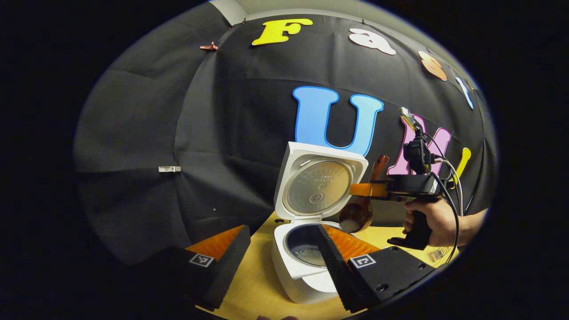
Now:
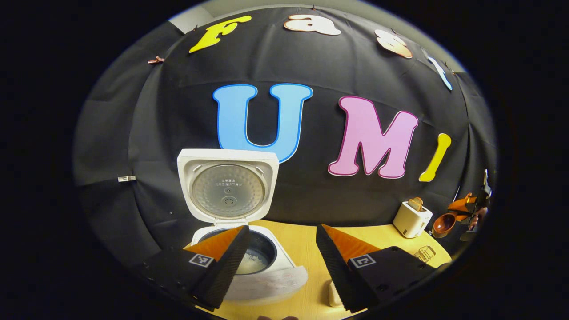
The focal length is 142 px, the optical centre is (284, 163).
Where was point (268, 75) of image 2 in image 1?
[346, 84]
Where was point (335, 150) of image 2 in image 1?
[394, 157]
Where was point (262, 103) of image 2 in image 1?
[340, 108]
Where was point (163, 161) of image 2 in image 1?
[217, 154]
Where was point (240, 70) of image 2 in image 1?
[320, 73]
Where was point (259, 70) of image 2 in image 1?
[338, 78]
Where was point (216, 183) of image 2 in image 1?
[315, 179]
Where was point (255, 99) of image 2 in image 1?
[336, 104]
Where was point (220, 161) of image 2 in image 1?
[328, 157]
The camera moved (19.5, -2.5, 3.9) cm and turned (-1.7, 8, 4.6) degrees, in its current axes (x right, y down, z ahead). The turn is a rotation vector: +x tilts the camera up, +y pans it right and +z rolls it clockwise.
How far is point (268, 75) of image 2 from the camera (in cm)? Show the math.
Match in image 1: (346, 84)
Lens distortion: too large to triangulate
Estimated depth ≈ 38.1 cm
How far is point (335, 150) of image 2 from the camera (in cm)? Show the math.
Match in image 1: (394, 157)
Lens distortion: too large to triangulate
Estimated depth ≈ 45.2 cm
